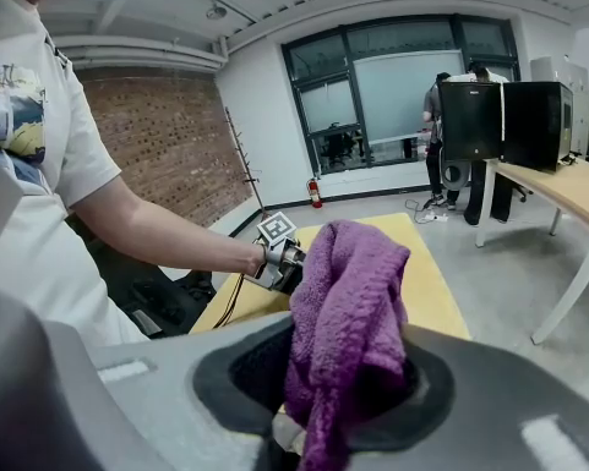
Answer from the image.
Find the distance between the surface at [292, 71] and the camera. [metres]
about 2.12 m
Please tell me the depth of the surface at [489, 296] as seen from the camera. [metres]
about 0.72 m
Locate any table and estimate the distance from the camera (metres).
[425, 270], 0.35 m
